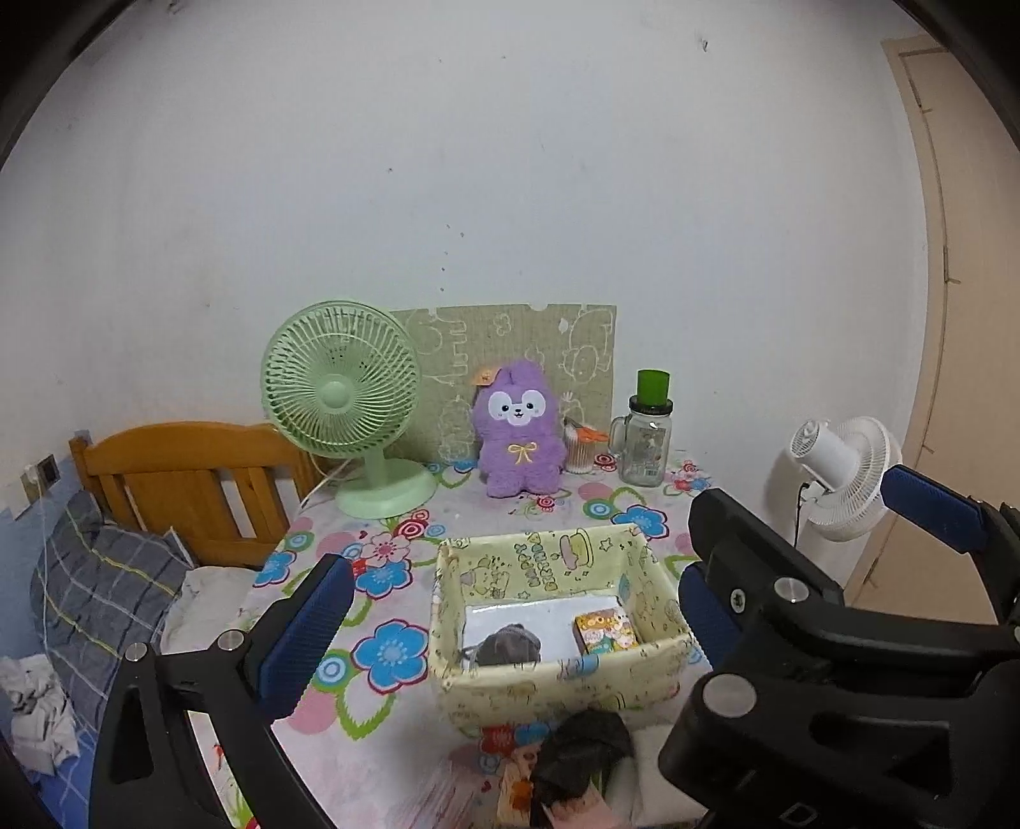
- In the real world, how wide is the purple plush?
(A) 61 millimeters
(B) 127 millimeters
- B
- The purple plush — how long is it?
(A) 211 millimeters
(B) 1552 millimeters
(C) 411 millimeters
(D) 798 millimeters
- A
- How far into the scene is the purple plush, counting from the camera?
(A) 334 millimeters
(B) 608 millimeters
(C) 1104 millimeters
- B
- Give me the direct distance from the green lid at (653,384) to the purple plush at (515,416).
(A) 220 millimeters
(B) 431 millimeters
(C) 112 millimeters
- A
